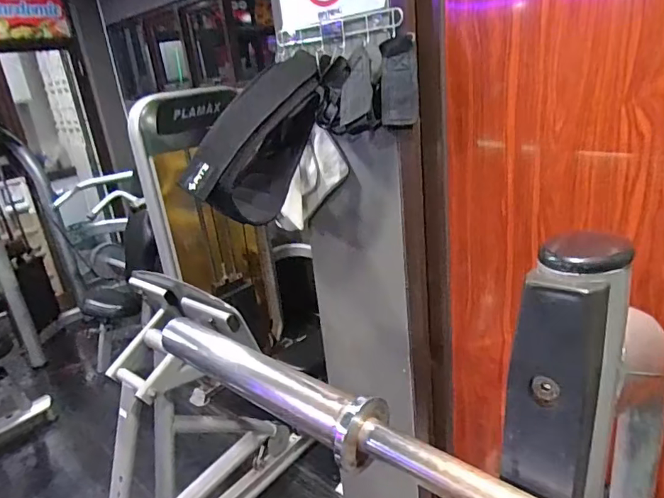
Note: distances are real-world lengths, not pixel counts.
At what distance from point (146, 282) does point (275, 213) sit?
59.5 cm

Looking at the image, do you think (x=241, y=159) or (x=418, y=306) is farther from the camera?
(x=418, y=306)

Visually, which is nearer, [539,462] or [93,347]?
[539,462]

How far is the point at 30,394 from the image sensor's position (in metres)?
2.19

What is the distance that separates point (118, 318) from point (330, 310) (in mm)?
1701

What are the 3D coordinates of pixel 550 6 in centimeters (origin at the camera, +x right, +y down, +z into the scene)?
(35.3, -39.2, 77.5)

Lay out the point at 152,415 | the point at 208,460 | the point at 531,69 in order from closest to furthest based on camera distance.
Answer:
the point at 531,69
the point at 152,415
the point at 208,460

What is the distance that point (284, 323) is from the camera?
2.68 meters

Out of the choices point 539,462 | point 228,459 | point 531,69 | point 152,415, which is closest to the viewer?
point 539,462

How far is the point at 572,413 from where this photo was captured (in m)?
0.31

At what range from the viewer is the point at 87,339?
8.361 ft

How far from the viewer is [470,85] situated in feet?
2.99

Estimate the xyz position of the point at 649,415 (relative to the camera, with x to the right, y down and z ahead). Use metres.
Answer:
(0.451, 0.237, 0.687)

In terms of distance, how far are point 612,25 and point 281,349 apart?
7.425ft

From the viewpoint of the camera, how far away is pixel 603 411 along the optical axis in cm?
37.2

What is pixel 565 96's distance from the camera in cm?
80.8

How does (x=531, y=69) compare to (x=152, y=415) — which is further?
(x=152, y=415)

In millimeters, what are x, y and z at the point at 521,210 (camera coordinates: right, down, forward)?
(365, -75, 924)

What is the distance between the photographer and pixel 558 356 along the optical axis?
1.011 ft

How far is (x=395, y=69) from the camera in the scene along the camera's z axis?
88.1 centimetres

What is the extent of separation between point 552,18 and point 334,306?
84.0cm

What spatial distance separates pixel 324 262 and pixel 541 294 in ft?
3.19

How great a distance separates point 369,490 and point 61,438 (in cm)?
156.5
